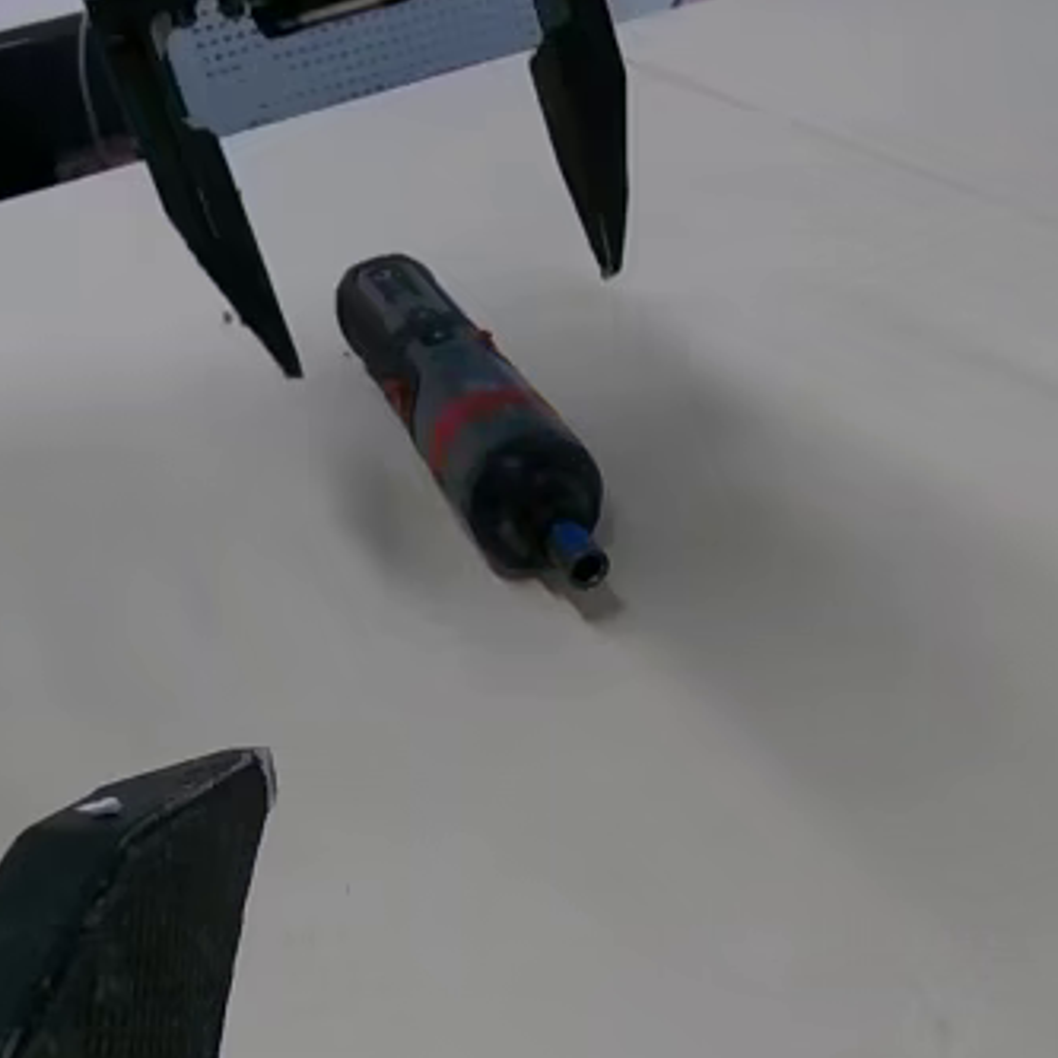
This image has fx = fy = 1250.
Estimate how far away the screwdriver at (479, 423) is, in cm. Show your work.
Actual size ≈ 3.4 cm
Edges: (423, 460), (535, 387)
Size in the image = √((535 - 423)² + (460 - 387)²) = 134 px
Depth = focal length × actual size / size in the image = 1250 × 3.4 / 134 = 31.7 cm
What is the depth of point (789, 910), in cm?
20.6
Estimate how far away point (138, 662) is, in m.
0.295
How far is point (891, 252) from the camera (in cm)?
40.5
